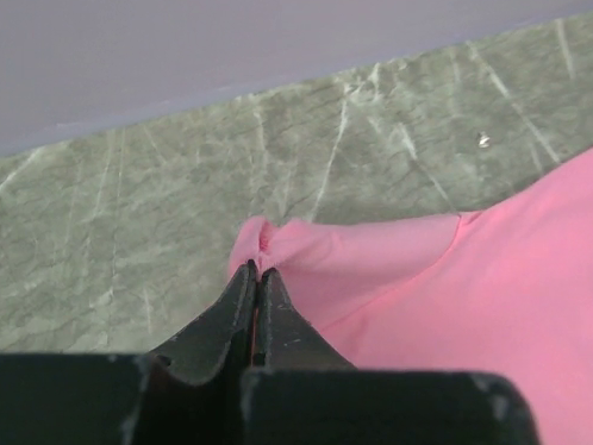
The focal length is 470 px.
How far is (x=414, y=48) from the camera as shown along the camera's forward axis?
0.390m

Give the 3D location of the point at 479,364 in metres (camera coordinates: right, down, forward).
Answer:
(0.124, 0.096, 0.318)

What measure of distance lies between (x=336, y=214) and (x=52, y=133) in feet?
0.700

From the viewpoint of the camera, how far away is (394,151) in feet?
1.163

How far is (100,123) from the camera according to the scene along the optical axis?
1.106 ft

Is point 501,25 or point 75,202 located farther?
point 501,25

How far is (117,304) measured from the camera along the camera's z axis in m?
0.296

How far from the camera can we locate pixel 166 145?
0.337 metres

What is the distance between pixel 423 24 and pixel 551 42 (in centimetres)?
12.9

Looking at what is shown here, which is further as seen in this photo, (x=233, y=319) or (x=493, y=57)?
(x=493, y=57)

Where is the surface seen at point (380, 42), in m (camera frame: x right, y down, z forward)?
(0.066, -0.142, 0.369)

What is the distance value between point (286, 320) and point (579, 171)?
353mm

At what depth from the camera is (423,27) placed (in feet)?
1.213

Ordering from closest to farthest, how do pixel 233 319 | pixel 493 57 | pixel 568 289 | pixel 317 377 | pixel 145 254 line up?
pixel 317 377 → pixel 233 319 → pixel 145 254 → pixel 568 289 → pixel 493 57

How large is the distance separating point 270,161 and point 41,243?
16.7cm

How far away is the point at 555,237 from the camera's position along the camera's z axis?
0.356 m

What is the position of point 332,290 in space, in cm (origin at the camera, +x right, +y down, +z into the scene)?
(2.5, 4.8, 32.6)

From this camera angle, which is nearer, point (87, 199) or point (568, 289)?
point (87, 199)

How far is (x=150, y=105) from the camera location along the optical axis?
1.136ft

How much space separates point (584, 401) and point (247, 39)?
0.330m

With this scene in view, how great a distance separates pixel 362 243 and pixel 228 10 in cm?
17.6

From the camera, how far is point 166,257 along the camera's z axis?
310mm

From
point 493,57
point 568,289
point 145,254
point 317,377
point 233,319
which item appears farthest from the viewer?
point 493,57
